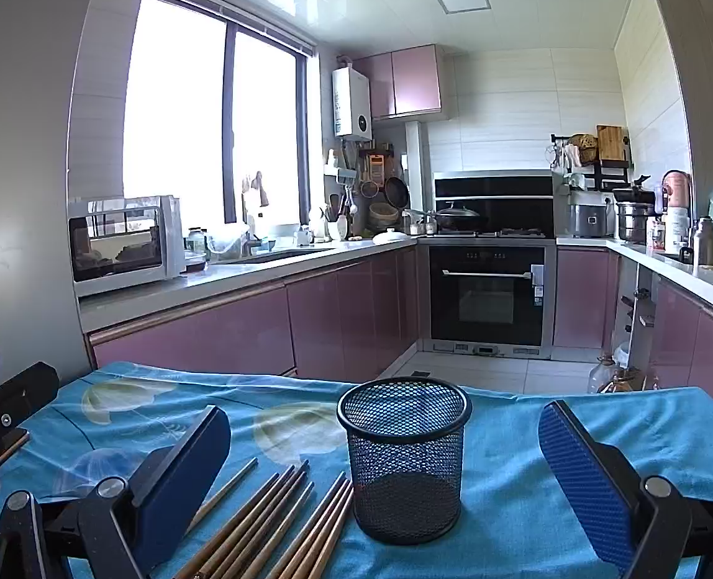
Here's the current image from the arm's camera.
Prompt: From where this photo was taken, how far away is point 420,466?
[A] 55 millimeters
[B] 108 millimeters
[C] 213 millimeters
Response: [C]

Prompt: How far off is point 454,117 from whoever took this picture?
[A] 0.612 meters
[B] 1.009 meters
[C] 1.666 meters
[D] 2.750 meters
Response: [D]

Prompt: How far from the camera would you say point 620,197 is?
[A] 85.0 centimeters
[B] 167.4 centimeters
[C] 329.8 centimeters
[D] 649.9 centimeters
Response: [B]

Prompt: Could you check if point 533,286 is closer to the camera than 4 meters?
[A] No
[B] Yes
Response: [B]

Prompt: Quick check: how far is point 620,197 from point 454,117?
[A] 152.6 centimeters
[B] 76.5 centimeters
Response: [A]

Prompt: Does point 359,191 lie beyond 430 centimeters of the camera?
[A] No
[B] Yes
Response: [A]

